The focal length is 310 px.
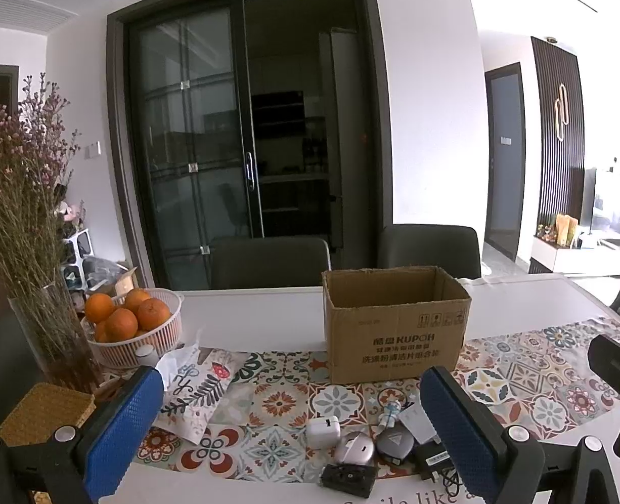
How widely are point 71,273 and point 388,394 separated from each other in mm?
1939

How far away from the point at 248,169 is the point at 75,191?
1.177 meters

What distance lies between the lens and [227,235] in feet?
5.928

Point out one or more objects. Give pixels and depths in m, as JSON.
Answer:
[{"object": "silver mouse", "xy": [354, 448], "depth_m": 0.338}, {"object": "white charger cube", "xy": [321, 432], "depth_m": 0.355}, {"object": "open cardboard box", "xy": [395, 326], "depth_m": 0.451}, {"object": "woven mat", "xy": [42, 417], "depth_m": 0.276}, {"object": "floral tissue pouch", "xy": [194, 392], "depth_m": 0.409}]

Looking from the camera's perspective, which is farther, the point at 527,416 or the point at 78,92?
the point at 78,92

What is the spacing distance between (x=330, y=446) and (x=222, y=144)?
162.3 cm

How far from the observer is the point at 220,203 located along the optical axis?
174.2cm

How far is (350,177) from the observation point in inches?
70.79

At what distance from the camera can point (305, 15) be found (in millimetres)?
1537

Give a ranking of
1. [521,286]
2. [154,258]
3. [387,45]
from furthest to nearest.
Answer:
1. [154,258]
2. [387,45]
3. [521,286]

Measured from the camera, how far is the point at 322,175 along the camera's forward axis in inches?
74.53

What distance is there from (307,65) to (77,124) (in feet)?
4.843

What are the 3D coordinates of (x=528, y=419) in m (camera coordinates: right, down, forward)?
(0.361, 0.256, 0.354)

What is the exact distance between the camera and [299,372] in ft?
1.746

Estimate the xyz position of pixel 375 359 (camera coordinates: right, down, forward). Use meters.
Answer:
(0.107, 0.170, 0.471)

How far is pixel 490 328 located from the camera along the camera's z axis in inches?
23.95

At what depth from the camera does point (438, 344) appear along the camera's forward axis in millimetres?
467

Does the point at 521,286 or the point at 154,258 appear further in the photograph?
the point at 154,258
